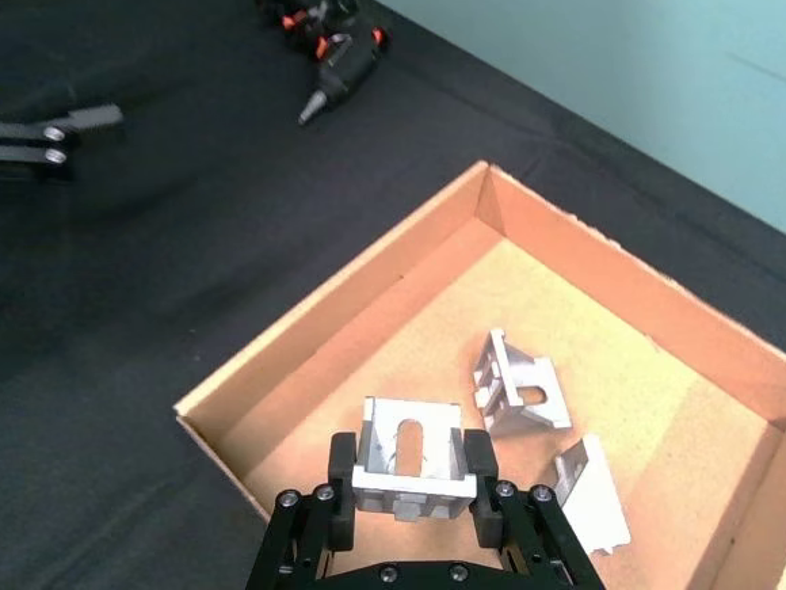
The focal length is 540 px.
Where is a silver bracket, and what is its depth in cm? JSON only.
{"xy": [504, 372], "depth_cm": 21.4}
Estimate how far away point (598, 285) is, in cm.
28.1
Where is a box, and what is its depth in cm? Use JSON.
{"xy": [691, 403], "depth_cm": 25.7}
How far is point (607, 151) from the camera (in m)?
0.357
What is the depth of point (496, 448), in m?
0.238
